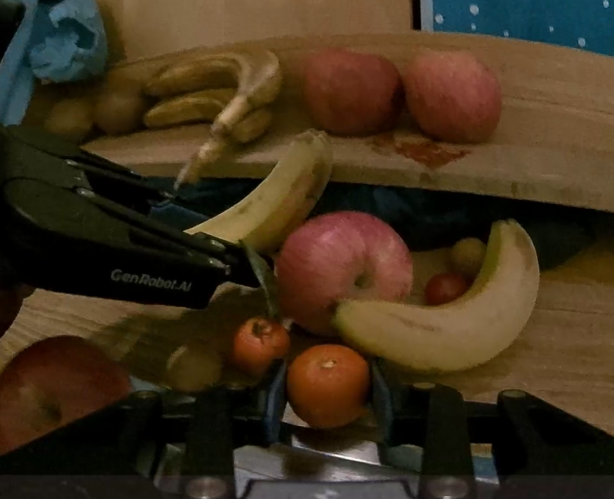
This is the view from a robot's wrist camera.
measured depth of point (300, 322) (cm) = 19.0
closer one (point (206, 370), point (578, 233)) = point (206, 370)
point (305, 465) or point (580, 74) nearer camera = point (305, 465)
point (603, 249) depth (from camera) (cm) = 24.7
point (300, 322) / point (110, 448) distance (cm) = 13.2
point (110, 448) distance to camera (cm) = 6.3
